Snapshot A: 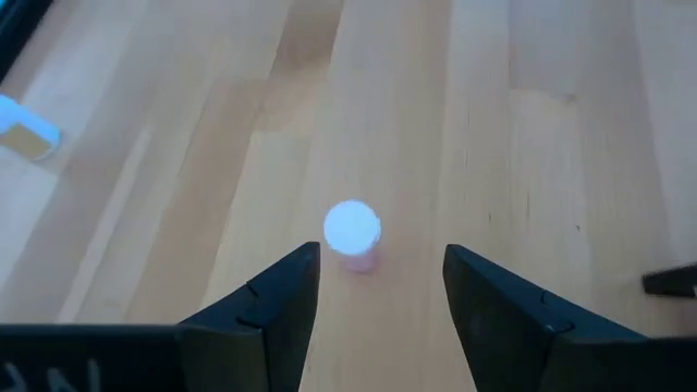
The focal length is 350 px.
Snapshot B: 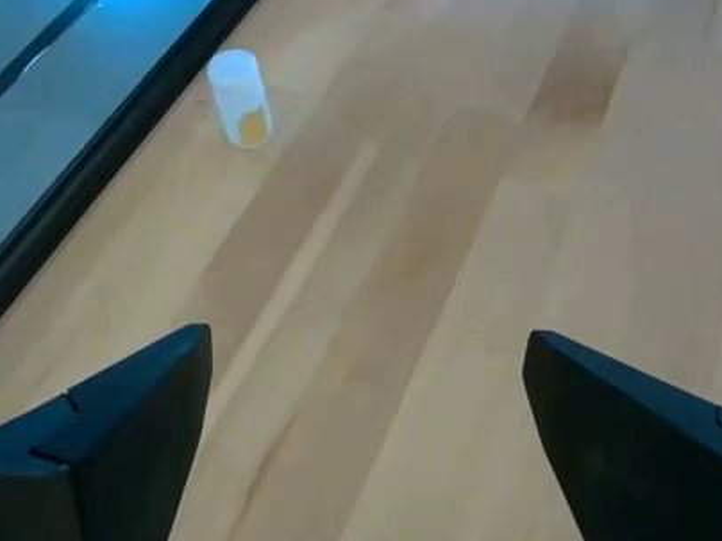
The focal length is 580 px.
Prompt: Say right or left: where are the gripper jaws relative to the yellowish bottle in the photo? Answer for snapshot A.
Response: right

